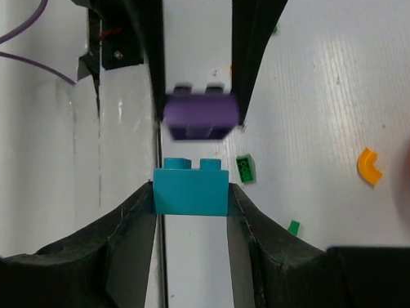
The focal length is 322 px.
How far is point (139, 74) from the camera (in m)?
0.49
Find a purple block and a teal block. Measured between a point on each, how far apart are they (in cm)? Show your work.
Purple block: pixel (200, 117), depth ≈ 13.5 cm
Teal block: pixel (190, 189), depth ≈ 13.1 cm
Gap in the image plane ≈ 3.0 cm
Depth gap = 13.5 − 13.1 = 0.4 cm
Distance = √(gap in the image plane² + depth gap²) = √(3.0² + 0.4²) = 3.0 cm
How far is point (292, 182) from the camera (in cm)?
39.2
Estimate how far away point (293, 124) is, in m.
0.40
